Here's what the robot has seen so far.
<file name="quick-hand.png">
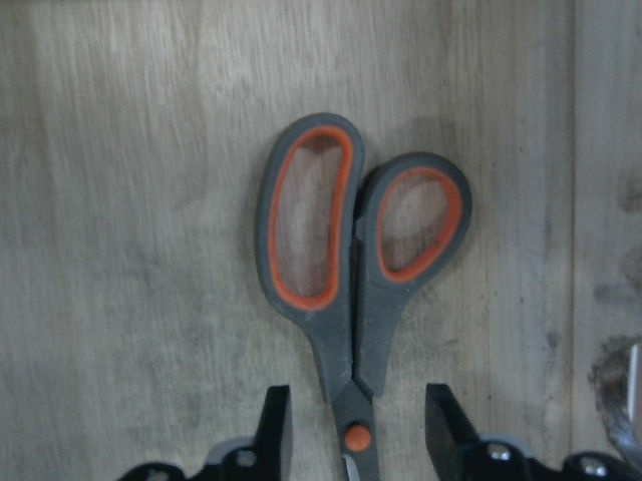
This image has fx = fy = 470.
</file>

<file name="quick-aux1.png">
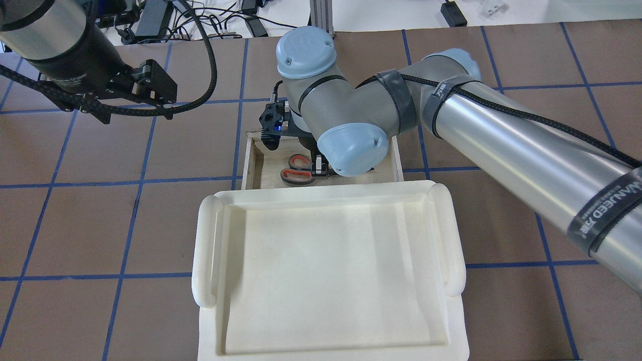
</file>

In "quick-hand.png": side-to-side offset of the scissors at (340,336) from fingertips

left 0.6cm

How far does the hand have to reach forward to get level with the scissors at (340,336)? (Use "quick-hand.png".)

1.2cm

